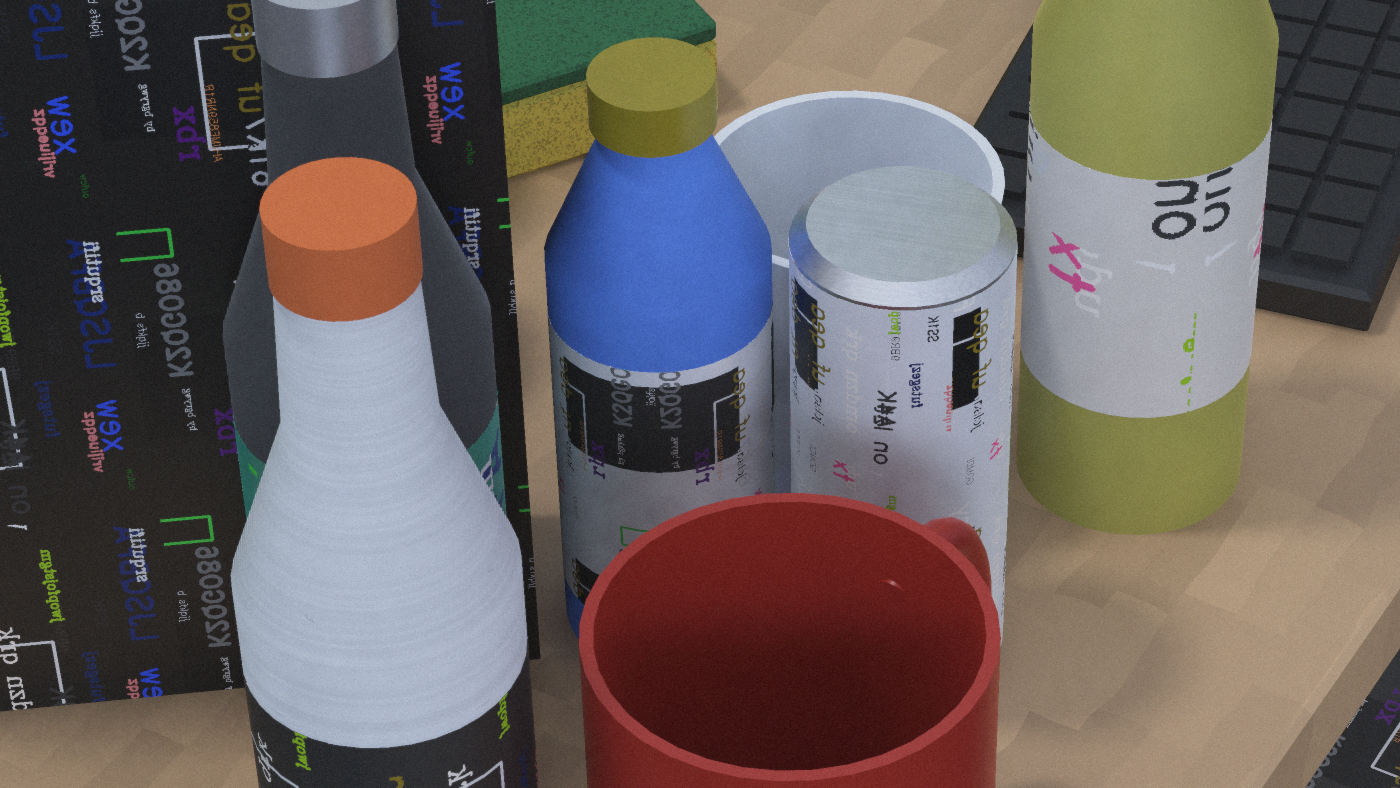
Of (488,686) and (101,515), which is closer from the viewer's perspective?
(488,686)

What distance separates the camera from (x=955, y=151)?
3.153 feet

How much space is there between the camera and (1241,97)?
0.903 metres

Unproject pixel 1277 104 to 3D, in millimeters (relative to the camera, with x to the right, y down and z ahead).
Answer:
(170, -85, 1105)

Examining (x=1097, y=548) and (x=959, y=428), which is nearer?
(x=959, y=428)

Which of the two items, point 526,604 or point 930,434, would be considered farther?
point 526,604

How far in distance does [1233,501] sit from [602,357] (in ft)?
0.655

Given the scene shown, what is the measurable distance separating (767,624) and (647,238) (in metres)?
0.094

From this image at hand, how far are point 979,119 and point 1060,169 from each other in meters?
0.187

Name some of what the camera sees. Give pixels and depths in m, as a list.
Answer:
- bottle (372, 522): 0.740 m
- can (905, 349): 0.857 m

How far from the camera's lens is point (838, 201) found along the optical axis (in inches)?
34.43

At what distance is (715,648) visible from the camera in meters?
0.849

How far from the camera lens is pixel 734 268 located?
0.878m

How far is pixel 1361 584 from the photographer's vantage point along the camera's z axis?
3.170ft

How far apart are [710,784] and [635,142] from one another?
16.6 cm

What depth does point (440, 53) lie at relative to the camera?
832 millimetres

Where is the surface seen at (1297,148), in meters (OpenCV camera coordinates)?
(0.173, -0.071, 1.086)

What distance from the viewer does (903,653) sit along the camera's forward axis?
84.2 centimetres
